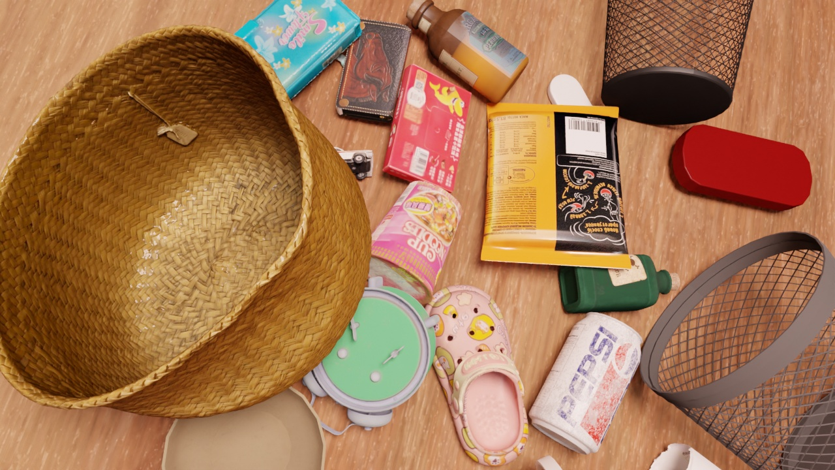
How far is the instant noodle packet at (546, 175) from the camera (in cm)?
69.7
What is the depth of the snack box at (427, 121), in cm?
70.5
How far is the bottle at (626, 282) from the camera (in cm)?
68.8
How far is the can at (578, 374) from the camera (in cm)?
64.7
